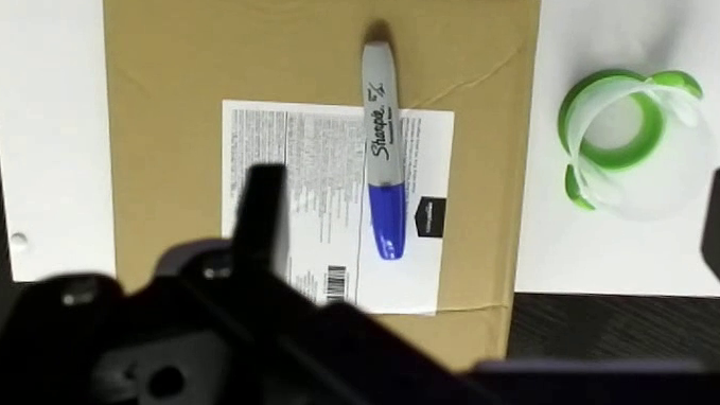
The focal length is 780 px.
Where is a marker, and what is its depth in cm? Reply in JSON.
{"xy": [384, 166], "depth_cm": 45.8}
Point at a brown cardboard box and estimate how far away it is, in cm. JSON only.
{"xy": [228, 27], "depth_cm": 44.8}
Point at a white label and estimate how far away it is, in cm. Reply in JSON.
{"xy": [299, 135], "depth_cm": 46.7}
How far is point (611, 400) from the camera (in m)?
0.091
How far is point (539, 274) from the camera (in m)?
0.591
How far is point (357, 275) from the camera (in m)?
0.492
